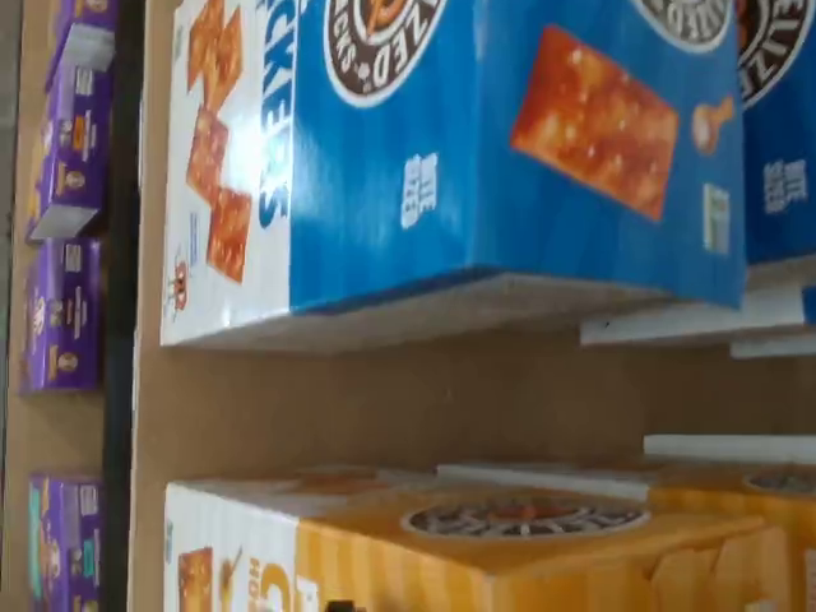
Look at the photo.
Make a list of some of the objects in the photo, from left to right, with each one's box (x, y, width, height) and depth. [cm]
1. purple box: [20, 238, 81, 155], 69.8 cm
2. purple box: [27, 66, 85, 175], 71.7 cm
3. purple box: [29, 474, 73, 138], 68.7 cm
4. purple box: [46, 0, 73, 88], 75.3 cm
5. blue cracker box: [162, 0, 584, 346], 15.1 cm
6. yellow cracker box: [164, 469, 628, 143], 15.0 cm
7. blue cracker box: [737, 0, 79, 264], 21.3 cm

